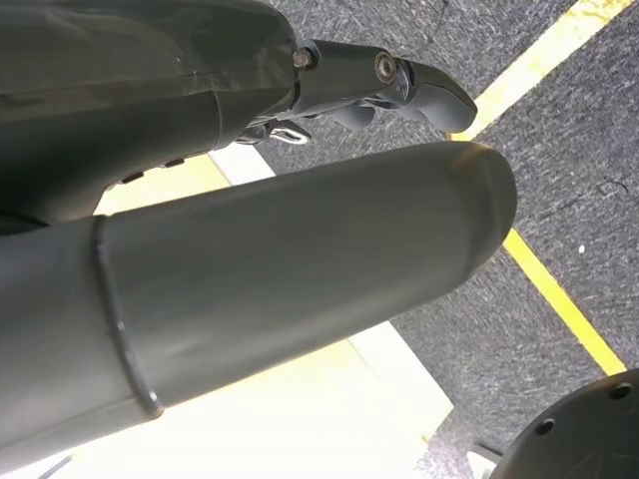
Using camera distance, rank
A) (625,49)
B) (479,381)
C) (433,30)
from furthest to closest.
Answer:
(479,381), (433,30), (625,49)

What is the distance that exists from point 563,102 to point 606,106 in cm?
7.4

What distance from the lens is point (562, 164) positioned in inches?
31.11

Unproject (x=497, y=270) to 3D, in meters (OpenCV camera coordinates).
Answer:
(0.470, 0.083, 1.095)

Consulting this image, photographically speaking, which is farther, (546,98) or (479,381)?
(479,381)

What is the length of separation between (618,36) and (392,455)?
1551 millimetres

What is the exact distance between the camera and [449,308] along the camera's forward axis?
129.7 centimetres

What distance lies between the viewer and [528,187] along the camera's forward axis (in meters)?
0.878

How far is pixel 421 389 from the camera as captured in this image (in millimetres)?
1743

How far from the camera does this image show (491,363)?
4.143ft

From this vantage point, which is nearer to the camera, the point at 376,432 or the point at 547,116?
the point at 547,116

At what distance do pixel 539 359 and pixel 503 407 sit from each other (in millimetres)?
281

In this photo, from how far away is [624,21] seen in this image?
611 millimetres

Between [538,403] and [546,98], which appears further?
[538,403]

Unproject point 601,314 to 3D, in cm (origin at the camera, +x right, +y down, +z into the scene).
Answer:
(62.8, 16.8, 89.7)

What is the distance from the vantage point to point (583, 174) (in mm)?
768

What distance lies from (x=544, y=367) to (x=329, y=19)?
1.082m

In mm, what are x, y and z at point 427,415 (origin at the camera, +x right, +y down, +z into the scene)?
(451, 733, 1742)

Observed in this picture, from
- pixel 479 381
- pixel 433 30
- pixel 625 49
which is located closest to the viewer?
pixel 625 49

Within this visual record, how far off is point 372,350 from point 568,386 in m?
0.789

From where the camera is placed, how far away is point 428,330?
55.83 inches

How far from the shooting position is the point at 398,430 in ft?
5.523
